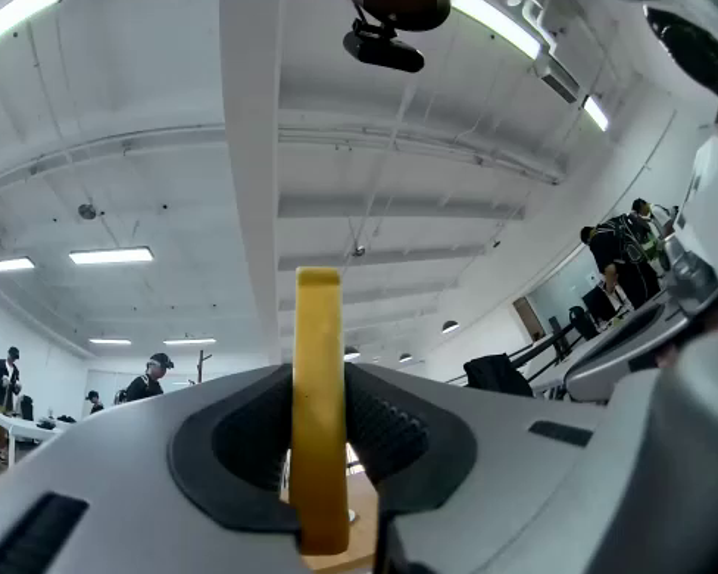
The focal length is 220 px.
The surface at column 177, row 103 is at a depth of 3.8 feet.
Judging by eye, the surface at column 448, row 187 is 11.9 feet from the camera.
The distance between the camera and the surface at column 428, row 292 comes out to 22.5 feet.
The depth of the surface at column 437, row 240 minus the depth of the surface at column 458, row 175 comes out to 5.3 feet.
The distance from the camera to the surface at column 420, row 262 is 18.2 feet.
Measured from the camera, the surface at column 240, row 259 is 11.9 feet away.
